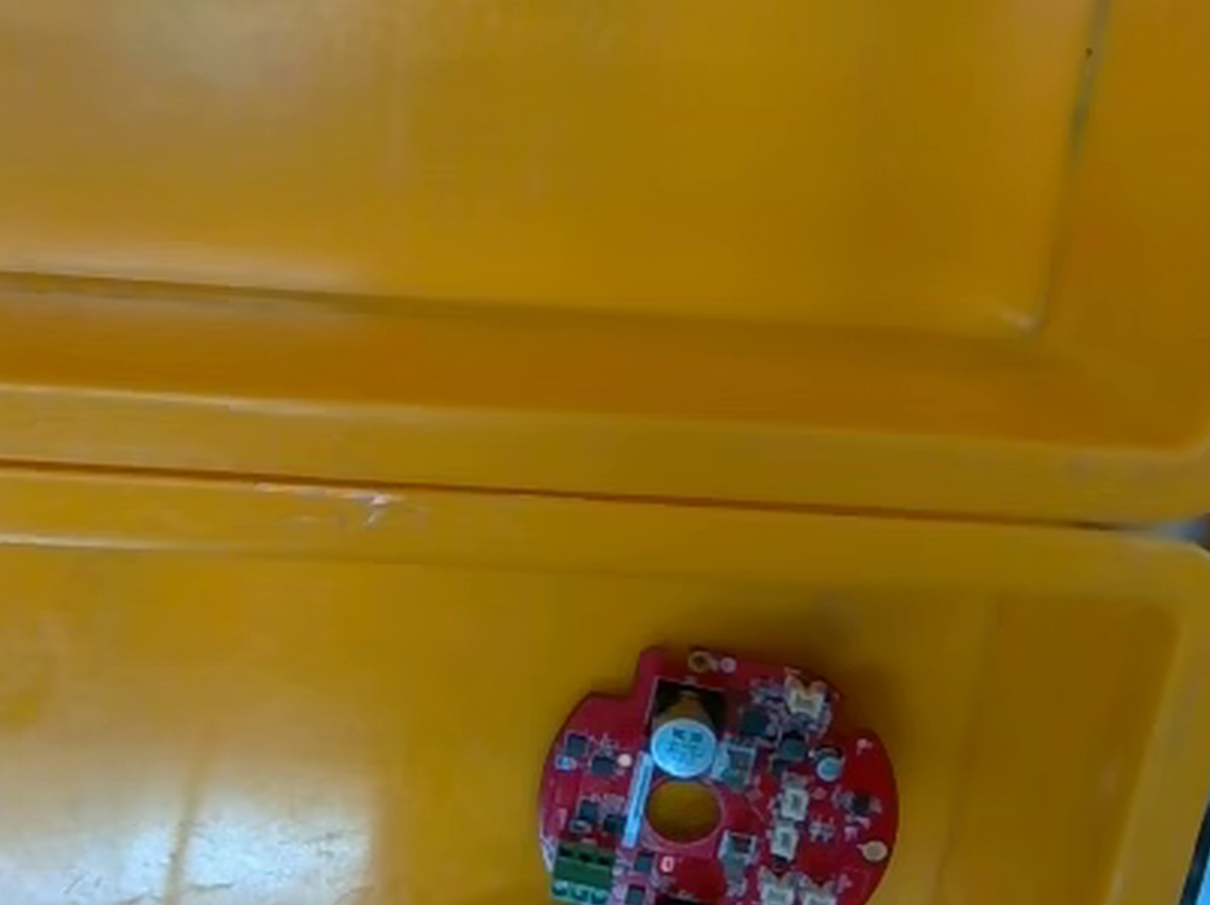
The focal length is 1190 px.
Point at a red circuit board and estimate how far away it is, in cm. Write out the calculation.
Position in the image: (801, 806)
Edges: (546, 764), (891, 853)
Apparent span = √((891 - 546)² + (853 - 764)²) = 356 px
Actual span ≈ 9.1 cm
Distance from the camera = focal length · actual span / apparent span = 1190 · 9.1 / 356 = 30.4 cm
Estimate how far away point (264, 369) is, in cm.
22.3
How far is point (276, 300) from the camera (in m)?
0.267
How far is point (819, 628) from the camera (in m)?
0.300
